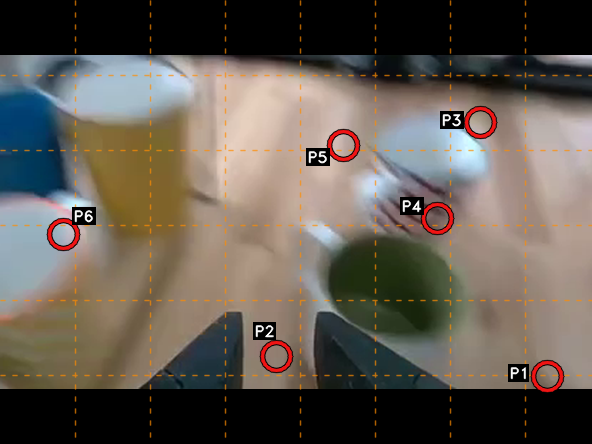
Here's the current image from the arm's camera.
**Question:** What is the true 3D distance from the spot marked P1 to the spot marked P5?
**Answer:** about 12.9 inches

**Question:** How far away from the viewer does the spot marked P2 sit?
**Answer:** about 14.0 inches

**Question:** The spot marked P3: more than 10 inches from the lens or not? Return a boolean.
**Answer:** true

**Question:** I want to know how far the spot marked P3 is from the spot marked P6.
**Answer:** about 21.6 inches

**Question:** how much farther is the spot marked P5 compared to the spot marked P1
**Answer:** about 8.3 inches

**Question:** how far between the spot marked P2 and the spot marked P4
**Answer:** about 6.8 inches

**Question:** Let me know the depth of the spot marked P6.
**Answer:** about 9.4 inches

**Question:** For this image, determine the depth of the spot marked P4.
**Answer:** about 15.6 inches

